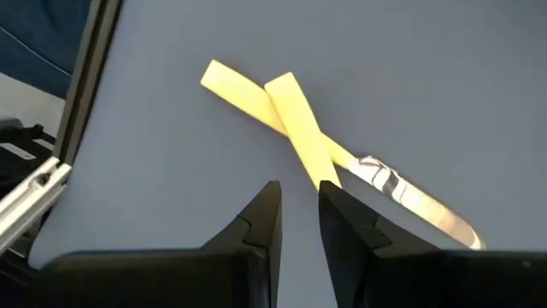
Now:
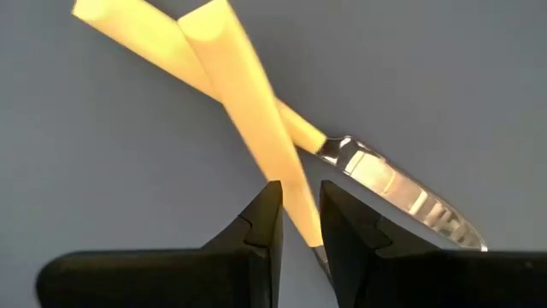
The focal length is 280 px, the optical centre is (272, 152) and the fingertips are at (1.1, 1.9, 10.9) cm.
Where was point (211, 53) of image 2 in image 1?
[283, 104]
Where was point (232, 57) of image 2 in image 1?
[295, 106]
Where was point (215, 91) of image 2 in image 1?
[285, 129]
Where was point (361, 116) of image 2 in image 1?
[382, 141]
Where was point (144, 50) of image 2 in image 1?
[239, 103]
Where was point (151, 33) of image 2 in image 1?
[246, 95]
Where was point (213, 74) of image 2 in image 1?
[283, 118]
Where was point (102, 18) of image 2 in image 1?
[216, 84]
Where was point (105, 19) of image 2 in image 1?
[218, 85]
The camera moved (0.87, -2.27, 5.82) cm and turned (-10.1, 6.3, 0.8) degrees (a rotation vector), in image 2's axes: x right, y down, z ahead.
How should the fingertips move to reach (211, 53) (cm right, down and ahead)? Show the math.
Same point in image 1: (283, 104)
Lens distortion: small
Corrected for the turn = (283, 104) rotated by (10.1, -6.3, -0.8) degrees = (251, 51)
Shift in x = 251 - 211 = 40 px
Pixels from centre = 251 - 272 = -21 px
Depth = (focal length * move right - pixels from centre * move ahead) / shift = (280 * 0.87 - (-21) * 5.82) / 40 = (243.6 - (-122.22)) / 40 = 365.82 / 40 = 9.1 cm
Right of the camera = (x - centre x) * depth / focal length = (211 - 272) * 9.1 / 280 = -2.0 cm
Down from the camera = (y - centre y) * depth / focal length = (53 - 152) * 9.1 / 280 = -3.2 cm
Offset = (right, down, depth) - fingertips = (-2.0, -3.2, 9.1) - (1.1, 1.9, 10.9) = (-3.1, -5.1, -1.8) cm
Would closing now pinch that exact spot? no
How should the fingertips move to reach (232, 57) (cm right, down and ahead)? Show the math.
Same point in image 1: (295, 106)
Lens distortion: small
Corrected for the turn = (295, 106) rotated by (10.1, -6.3, -0.8) degrees = (263, 53)
Shift in x = 263 - 232 = 31 px
Pixels from centre = 263 - 272 = -9 px
Depth = (focal length * move right - pixels from centre * move ahead) / shift = (280 * 0.87 - (-9) * 5.82) / 31 = (243.6 - (-52.38)) / 31 = 295.98 / 31 = 9.5 cm
Right of the camera = (x - centre x) * depth / focal length = (232 - 272) * 9.5 / 280 = -1.4 cm
Down from the camera = (y - centre y) * depth / focal length = (57 - 152) * 9.5 / 280 = -3.2 cm
Offset = (right, down, depth) - fingertips = (-1.4, -3.2, 9.5) - (1.1, 1.9, 10.9) = (-2.5, -5.1, -1.4) cm
Would closing now pinch that exact spot? no
